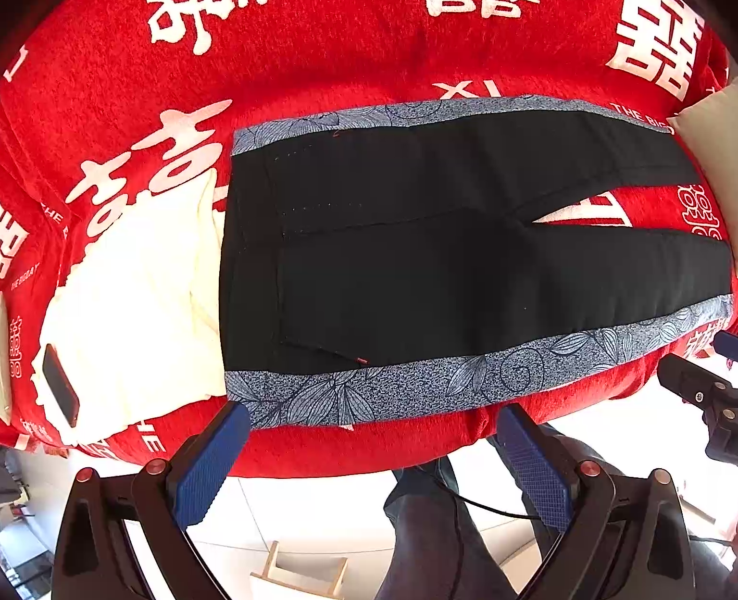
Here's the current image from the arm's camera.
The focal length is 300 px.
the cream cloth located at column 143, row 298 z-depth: 27.7 centimetres
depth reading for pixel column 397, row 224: 26.6 centimetres
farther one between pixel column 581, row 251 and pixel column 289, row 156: pixel column 289, row 156
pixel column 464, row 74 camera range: 33.0 centimetres
